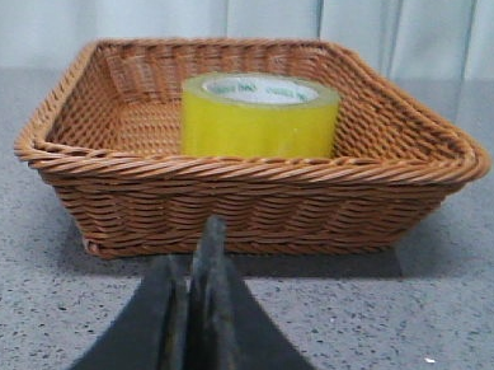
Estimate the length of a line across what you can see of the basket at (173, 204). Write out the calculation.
Real size ≈ 24.0 cm
Opposite edges: (14, 151), (474, 141)
Size in pixels = √((474 - 14)² + (151 - 141)²) = 460 px
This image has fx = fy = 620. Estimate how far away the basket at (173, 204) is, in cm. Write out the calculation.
Distance from the camera = focal length × real size / size in pixels = 620 × 24.0 / 460 = 32.3 cm
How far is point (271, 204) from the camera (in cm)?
31.0
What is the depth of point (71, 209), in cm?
32.0
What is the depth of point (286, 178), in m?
0.29
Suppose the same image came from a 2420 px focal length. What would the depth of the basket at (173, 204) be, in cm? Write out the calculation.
Distance from the camera = focal length × real size / size in pixels = 2420 × 24.0 / 460 = 126.3 cm
